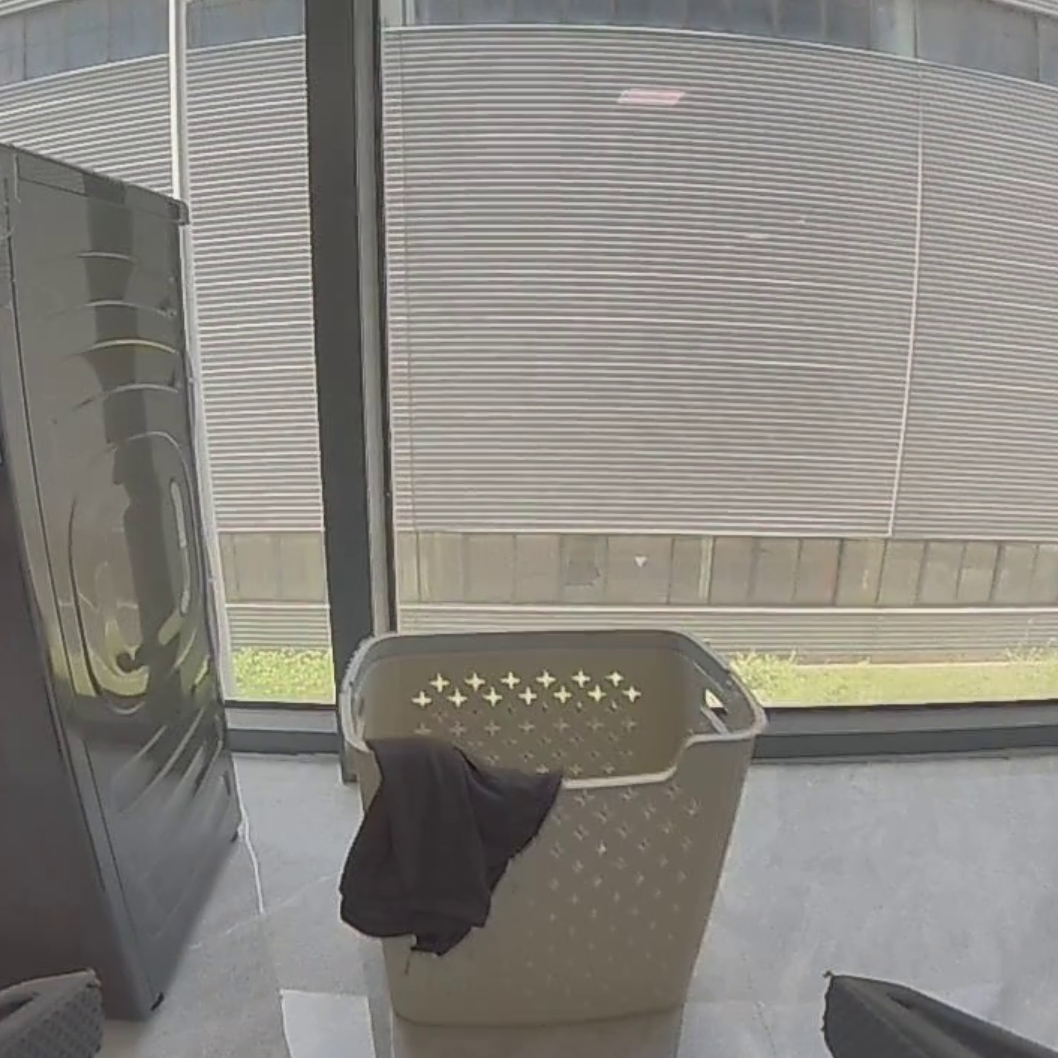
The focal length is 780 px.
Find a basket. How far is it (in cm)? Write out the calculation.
Location: (645, 726)
Edges: (549, 631), (560, 1021)
Apparent span = √((560 − 549)² + (1021 − 631)²) = 390 px
True span ≈ 42.2 cm
Depth = focal length × true span ÷ apparent span = 780 × 42.2 ÷ 390 = 84.4 cm
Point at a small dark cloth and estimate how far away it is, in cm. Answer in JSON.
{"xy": [445, 821], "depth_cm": 60.3}
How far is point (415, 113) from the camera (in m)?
1.027
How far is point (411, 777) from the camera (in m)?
0.606
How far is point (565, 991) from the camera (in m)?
0.728
